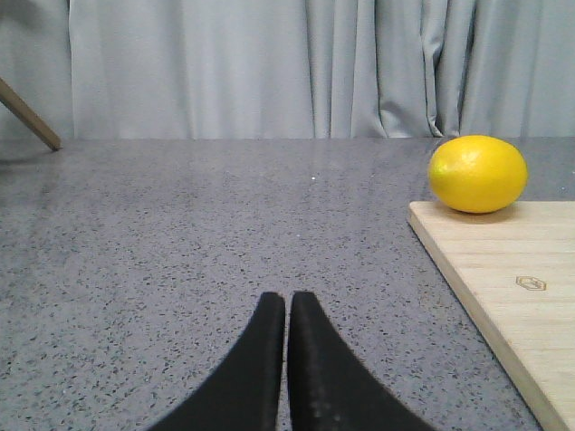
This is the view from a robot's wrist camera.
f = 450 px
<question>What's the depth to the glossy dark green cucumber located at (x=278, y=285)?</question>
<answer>not in view</answer>
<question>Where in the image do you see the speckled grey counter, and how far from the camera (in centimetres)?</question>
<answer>(x=179, y=234), 38.8 centimeters</answer>
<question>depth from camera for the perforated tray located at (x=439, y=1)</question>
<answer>not in frame</answer>
